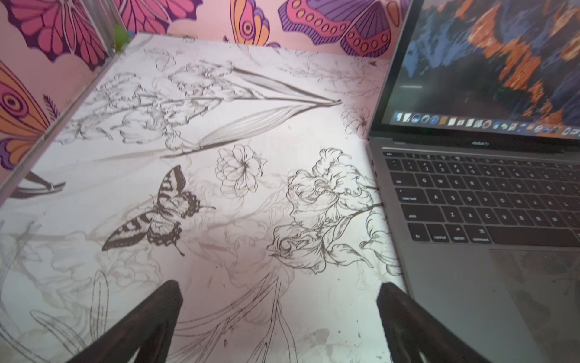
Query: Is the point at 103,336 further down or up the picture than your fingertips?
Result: The point at 103,336 is further down in the picture.
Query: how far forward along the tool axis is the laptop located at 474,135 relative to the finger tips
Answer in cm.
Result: In the gripper's forward direction, the gap from the tips to the laptop located at 474,135 measures 18.8 cm.
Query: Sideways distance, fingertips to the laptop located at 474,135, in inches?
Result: Centering the tool tip on the laptop located at 474,135 calls for a sideways translation of 9.6 in right.
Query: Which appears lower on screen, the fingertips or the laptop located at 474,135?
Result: In the image, the fingertips appear lower than the laptop located at 474,135.
